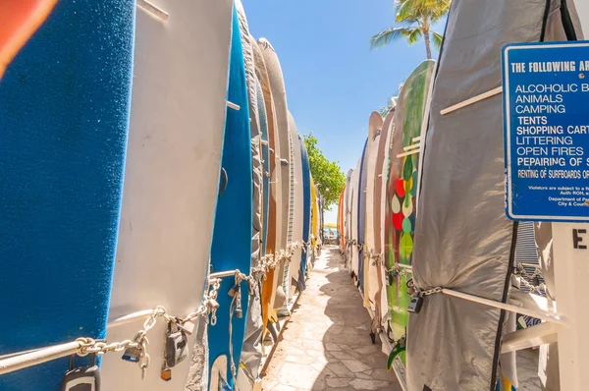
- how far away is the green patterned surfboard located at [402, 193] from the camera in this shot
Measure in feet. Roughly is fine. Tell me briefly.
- Looks like 10 ft.
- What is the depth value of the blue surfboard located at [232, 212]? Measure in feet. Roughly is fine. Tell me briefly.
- 8 ft from the camera.
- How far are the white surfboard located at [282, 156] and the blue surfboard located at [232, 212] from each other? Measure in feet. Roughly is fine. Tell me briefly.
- Somewhere around 6 ft.
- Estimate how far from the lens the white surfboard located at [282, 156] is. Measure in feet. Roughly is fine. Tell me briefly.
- About 13 ft from the camera.
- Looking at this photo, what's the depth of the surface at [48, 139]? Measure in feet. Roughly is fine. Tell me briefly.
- Approximately 3 ft.
